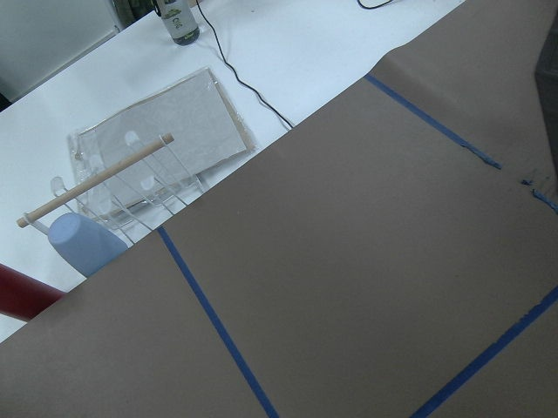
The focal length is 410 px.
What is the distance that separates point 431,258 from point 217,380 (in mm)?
294

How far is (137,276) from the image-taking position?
0.573 meters

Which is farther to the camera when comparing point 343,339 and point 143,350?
point 143,350

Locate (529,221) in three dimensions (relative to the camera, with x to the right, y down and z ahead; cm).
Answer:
(29.8, 1.2, 48.1)

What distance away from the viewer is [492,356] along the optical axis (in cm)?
42.4

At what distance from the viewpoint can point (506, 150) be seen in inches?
20.97

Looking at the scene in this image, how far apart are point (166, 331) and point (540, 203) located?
1.609ft

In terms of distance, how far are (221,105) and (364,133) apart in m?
0.355

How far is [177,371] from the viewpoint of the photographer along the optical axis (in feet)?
1.626

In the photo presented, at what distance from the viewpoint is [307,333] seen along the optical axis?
0.481 meters

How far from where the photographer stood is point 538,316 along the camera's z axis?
1.417ft

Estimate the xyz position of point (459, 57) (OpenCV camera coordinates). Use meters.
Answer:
(0.277, -0.239, 0.625)

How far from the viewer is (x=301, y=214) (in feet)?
1.833

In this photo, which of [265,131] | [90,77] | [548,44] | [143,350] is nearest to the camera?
[143,350]

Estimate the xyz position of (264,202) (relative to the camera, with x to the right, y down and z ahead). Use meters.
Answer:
(-0.021, -0.013, 0.582)

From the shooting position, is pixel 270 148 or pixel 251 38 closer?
pixel 270 148

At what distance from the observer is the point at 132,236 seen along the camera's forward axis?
702 millimetres

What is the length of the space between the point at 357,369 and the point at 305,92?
542 mm

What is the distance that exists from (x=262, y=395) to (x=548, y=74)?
1.903 ft

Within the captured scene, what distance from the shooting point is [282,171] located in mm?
600

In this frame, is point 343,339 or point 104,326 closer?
point 343,339

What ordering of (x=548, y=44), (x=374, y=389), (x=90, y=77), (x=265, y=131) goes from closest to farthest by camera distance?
(x=374, y=389) → (x=548, y=44) → (x=265, y=131) → (x=90, y=77)

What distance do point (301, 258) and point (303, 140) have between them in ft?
0.628
